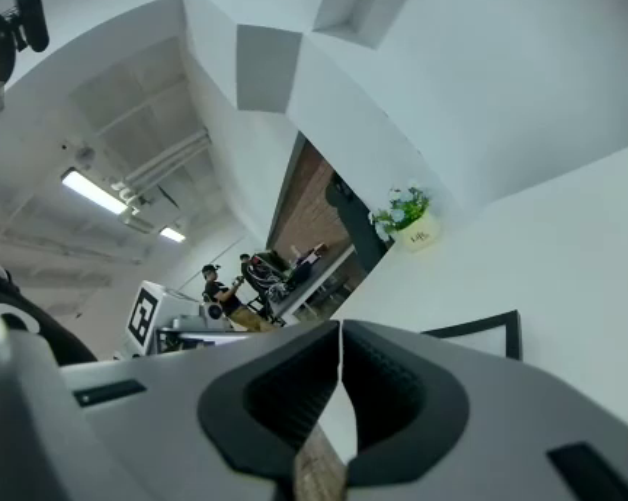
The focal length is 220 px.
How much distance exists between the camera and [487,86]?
1.182 feet

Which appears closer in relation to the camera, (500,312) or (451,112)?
(500,312)

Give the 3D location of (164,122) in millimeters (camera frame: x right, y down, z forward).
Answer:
(-1872, -1460, 2196)

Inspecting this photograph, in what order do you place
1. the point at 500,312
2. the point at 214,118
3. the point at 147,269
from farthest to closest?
the point at 147,269 > the point at 214,118 > the point at 500,312

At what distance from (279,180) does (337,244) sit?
741mm

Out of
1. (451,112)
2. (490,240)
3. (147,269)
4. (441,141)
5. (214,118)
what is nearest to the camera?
(490,240)

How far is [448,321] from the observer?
0.302m

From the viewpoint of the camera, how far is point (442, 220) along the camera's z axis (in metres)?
0.560

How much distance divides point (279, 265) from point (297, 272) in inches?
9.91

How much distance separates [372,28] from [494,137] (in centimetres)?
51.2

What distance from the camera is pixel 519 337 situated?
0.583ft

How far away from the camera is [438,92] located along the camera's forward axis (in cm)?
47.8

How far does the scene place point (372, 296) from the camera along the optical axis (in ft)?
1.917

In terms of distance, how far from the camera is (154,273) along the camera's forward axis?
16.642 feet

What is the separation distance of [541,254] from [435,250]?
0.928 ft

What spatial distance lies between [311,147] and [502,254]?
1.211 metres

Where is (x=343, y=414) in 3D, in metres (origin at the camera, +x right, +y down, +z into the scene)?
(0.040, 0.267, 0.322)

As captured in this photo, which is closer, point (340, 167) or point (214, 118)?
point (340, 167)

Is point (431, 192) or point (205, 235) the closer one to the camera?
point (431, 192)

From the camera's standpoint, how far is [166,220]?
13.195 feet

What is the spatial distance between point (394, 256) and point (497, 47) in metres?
0.665

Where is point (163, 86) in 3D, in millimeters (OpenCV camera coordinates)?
(-1642, -1608, 1722)

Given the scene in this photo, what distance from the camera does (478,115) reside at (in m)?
0.435
